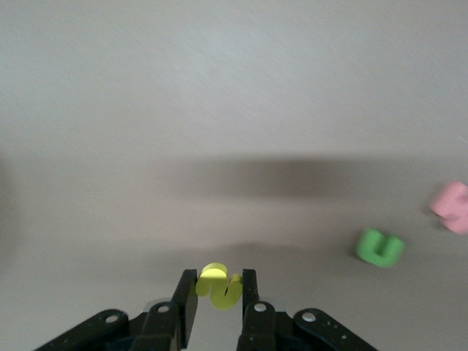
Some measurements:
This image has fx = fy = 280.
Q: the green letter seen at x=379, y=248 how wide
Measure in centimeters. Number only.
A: 2.4
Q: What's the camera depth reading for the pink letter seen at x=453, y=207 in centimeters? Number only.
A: 19.0
